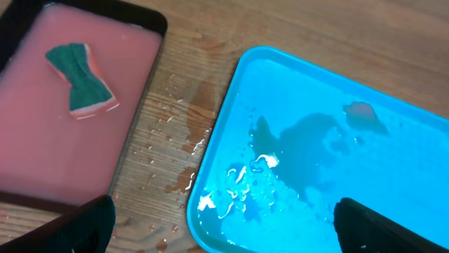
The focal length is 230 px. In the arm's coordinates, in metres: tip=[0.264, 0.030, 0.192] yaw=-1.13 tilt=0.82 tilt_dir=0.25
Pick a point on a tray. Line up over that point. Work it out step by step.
Tray: at (318, 140)
Spot straight below the gripper: (192, 207)
Offset right in the image ≈ 0.179 m
Offset up in the image ≈ 0.094 m
Image right, in the arm's axes = (cos(yaw), sin(yaw)) = (cos(-1.13), sin(-1.13)) = (0.427, -0.904)
Image up, in the arm's axes = (-sin(yaw), cos(yaw)) = (0.904, 0.427)
Move = offset right · image right + offset up · image up = 0.179 · (0.427, -0.904) + 0.094 · (0.904, 0.427) = (0.161, -0.122) m
New position = tip + move = (0.264, 0.030) + (0.161, -0.122) = (0.425, -0.092) m
Distance to move = √(0.161² + (-0.122)²) = 0.202 m
Already lined up (within 0.02 m)? 0.202 ≥ 0.02, so no
